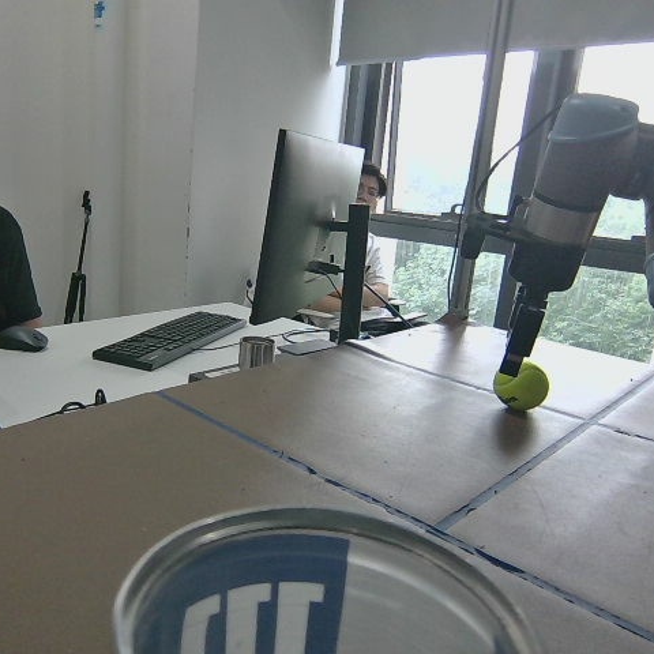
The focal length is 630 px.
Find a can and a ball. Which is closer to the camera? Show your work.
Can: at (318, 562), depth ≈ 49.1 cm
Ball: at (525, 391), depth ≈ 82.0 cm
Comparison: 49.1 < 82.0
Closer: can
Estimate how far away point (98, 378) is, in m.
1.126
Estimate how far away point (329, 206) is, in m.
1.232
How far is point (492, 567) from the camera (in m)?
0.498
